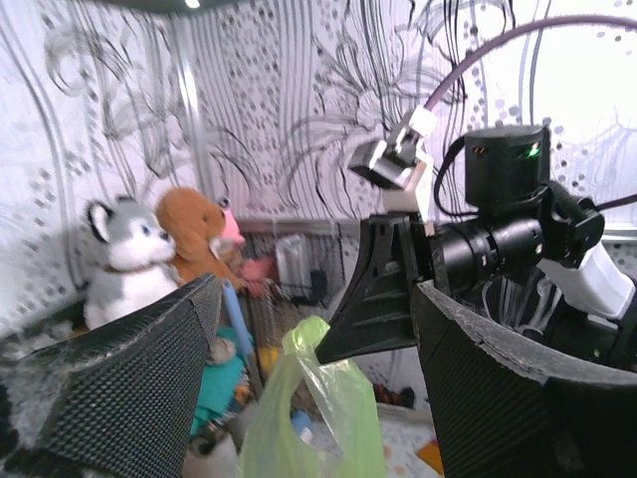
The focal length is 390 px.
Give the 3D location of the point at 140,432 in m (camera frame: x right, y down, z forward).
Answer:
(-0.041, 0.043, 0.088)

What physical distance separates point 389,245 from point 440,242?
4.0 centimetres

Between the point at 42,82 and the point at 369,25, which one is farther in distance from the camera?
the point at 369,25

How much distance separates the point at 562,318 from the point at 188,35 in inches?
37.42

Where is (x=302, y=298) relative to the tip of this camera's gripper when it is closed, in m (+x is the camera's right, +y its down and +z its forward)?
(-0.034, 0.101, 0.700)

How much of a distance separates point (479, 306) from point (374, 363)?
32.0cm

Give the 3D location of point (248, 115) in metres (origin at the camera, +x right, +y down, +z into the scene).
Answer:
(-0.166, -0.308, 0.916)

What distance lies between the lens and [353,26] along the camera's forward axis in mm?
751

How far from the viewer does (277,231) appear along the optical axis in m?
0.963

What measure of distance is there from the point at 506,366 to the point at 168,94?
0.981 m

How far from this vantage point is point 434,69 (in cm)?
72.1

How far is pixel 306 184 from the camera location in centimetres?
91.8

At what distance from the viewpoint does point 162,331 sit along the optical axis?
0.326 ft

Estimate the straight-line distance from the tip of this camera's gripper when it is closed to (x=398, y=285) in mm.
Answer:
141

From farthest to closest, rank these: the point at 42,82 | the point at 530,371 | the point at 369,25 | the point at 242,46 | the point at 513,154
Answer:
the point at 242,46 → the point at 369,25 → the point at 42,82 → the point at 513,154 → the point at 530,371

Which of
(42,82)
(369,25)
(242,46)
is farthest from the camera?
(242,46)

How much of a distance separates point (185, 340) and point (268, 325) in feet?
3.108

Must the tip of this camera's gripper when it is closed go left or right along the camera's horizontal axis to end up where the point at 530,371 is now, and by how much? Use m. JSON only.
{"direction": "right", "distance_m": 0.040}

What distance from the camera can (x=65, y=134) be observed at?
687mm

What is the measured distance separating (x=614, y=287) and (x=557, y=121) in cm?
36.8

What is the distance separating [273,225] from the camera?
96.6cm

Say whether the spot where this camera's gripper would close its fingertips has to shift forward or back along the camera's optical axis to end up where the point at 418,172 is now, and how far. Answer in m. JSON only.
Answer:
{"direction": "forward", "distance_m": 0.130}

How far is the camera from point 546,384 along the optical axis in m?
0.062

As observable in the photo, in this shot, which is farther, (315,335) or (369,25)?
(369,25)

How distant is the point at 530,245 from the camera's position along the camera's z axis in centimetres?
30.5

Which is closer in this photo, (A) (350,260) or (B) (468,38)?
(B) (468,38)

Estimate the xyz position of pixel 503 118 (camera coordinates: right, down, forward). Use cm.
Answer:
(33.7, -23.2, 70.2)
